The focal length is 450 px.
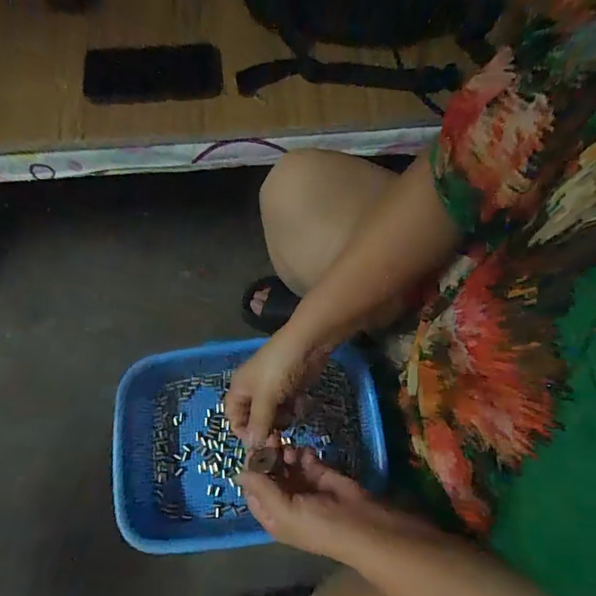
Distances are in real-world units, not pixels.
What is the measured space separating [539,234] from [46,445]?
0.930 meters

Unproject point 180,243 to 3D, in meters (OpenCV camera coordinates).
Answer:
(-0.228, -0.105, 0.864)

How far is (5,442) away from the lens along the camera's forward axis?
845 mm

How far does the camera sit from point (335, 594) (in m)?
0.424

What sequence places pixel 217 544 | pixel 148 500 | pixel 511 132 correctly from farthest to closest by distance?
pixel 148 500 → pixel 217 544 → pixel 511 132

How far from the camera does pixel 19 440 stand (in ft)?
2.803

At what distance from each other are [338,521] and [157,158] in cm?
45.7

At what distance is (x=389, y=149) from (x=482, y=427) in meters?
0.361

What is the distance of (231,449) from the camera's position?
1.775ft

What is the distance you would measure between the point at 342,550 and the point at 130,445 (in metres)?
0.301

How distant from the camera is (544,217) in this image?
264 millimetres

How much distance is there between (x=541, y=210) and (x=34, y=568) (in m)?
0.946

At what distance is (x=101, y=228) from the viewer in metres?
0.835

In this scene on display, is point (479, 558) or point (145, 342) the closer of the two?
point (479, 558)

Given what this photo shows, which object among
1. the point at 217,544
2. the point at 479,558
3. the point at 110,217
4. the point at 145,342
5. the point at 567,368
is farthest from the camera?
the point at 145,342

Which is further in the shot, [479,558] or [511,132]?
[479,558]

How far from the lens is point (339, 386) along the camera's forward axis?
1.833 ft

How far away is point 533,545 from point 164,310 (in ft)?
2.603

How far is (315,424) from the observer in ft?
1.797

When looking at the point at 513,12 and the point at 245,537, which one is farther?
the point at 513,12

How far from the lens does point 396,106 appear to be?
0.567 m

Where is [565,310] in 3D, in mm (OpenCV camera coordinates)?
(138, 6, 230)

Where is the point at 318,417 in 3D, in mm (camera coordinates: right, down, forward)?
(25, 147, 550)
